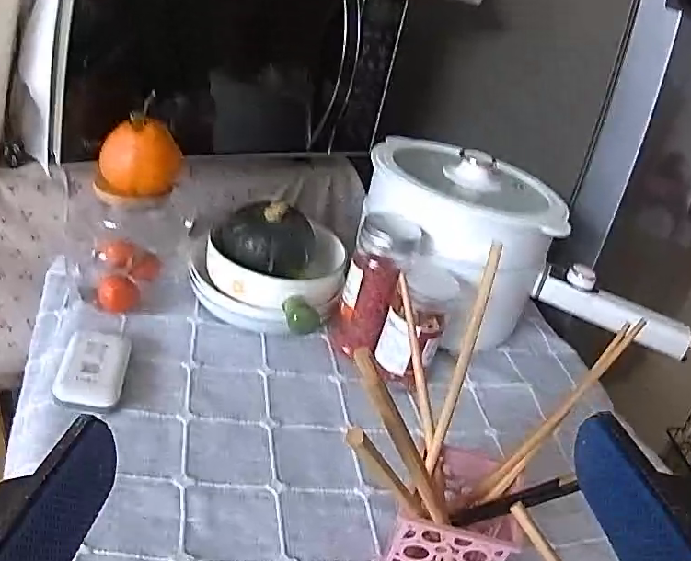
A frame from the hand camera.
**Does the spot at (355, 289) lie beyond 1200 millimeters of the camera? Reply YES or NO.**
NO.

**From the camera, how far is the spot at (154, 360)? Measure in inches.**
Its depth is about 19.9 inches.

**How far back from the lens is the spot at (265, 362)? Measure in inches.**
Somewhere near 21.5 inches.

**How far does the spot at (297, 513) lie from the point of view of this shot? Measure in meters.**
Looks like 0.403 meters.

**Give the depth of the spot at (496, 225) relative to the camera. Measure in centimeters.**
I'd estimate 54.3 centimeters.

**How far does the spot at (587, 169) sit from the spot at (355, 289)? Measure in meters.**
~0.410 meters

